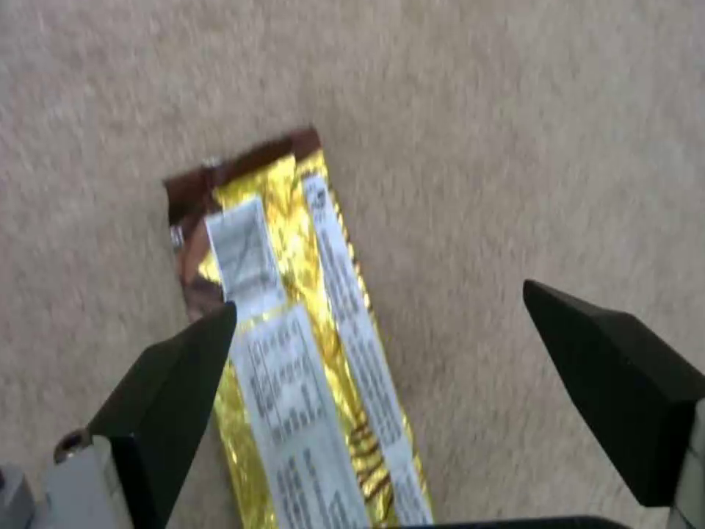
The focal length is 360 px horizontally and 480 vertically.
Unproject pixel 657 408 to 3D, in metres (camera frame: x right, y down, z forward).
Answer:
(0.064, 0.023, 0.076)

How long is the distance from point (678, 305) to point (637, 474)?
0.189m

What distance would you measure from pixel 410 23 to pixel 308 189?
105 millimetres

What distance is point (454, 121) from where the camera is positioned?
20.3 cm

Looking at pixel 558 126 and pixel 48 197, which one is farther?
pixel 558 126

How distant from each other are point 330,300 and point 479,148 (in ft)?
0.363

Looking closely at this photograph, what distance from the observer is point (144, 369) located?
0.280 ft

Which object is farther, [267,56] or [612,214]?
[612,214]

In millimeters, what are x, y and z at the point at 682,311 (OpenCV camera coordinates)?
(198, 23, 218)

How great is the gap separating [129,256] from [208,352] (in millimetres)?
65

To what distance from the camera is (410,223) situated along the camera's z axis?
0.589 ft

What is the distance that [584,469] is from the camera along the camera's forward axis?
0.575 ft

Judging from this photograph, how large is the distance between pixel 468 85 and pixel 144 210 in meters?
0.176

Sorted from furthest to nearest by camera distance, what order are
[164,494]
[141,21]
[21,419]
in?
[141,21] > [21,419] > [164,494]

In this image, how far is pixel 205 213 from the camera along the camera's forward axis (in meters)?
0.150

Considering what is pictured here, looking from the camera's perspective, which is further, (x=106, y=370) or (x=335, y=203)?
(x=335, y=203)

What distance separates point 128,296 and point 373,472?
0.353ft

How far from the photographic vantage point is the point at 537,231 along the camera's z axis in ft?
0.660

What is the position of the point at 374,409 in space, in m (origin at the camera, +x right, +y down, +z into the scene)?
(0.009, 0.047, 0.152)

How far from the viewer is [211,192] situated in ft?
0.501

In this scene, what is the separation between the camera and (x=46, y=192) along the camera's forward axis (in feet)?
0.454

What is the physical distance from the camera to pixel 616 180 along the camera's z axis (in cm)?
22.9

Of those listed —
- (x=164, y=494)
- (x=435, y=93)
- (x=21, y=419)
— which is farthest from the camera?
(x=435, y=93)
